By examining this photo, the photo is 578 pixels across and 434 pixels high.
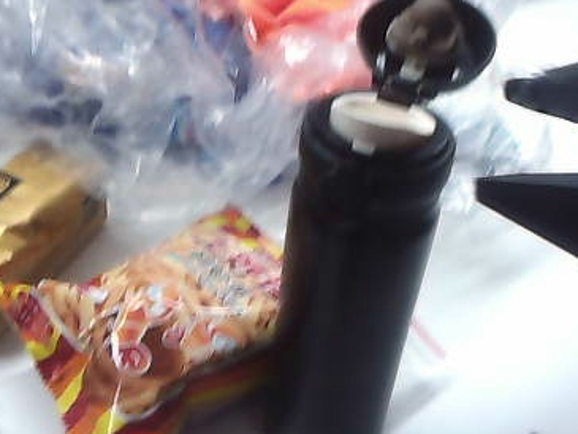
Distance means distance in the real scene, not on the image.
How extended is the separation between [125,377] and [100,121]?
0.580 feet

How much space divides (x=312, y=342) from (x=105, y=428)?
106 millimetres

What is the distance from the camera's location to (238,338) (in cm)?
38.5

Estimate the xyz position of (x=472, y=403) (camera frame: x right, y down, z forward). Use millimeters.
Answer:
(110, 111, 434)

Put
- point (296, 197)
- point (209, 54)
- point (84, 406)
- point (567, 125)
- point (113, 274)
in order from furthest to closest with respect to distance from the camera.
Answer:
point (567, 125), point (209, 54), point (113, 274), point (84, 406), point (296, 197)

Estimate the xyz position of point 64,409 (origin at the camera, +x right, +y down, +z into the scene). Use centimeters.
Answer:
(-11.1, 9.5, 36.6)

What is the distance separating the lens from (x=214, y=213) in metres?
0.501

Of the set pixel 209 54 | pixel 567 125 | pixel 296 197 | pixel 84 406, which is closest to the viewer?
pixel 296 197

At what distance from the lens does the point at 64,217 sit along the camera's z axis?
1.526 feet

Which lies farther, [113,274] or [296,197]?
[113,274]

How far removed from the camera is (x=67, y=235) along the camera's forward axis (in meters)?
0.470

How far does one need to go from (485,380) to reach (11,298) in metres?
0.281

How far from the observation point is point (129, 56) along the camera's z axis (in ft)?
1.445

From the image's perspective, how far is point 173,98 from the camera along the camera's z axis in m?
0.457

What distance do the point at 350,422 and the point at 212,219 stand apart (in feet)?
0.592

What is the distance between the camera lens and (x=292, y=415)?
363mm

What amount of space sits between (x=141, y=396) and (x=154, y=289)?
0.206ft

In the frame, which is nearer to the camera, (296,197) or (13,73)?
(296,197)

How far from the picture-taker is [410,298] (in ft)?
1.043

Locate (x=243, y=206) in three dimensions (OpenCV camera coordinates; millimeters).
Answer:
(-35, -8, 552)

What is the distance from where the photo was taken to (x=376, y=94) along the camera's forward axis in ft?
0.983

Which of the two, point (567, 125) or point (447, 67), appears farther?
point (567, 125)

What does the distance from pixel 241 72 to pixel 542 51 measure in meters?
0.497
